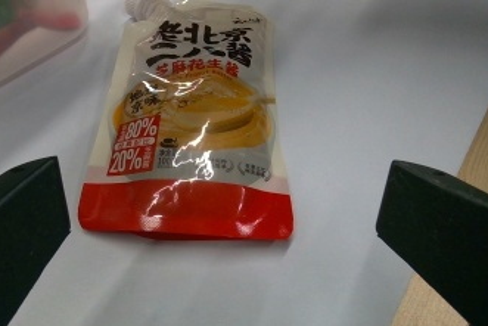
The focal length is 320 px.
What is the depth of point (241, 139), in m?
0.141
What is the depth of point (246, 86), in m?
0.160
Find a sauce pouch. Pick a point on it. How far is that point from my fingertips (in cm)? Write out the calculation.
Where the fingertips would meet: pixel (229, 195), depth ≈ 11.2 cm
Sauce pouch: pixel (186, 133), depth ≈ 13.9 cm
Ahead = object depth − fingertip depth = 13.9 − 11.2 = 2.7 cm
Right of the fingertips ≈ -1.6 cm
Down from the fingertips ≈ -2.5 cm
Straight-line distance = √(ahead² + right² + down²) = √(2.7² + (-1.6)² + (-2.5)²) = 4.0 cm
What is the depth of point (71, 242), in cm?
13.4
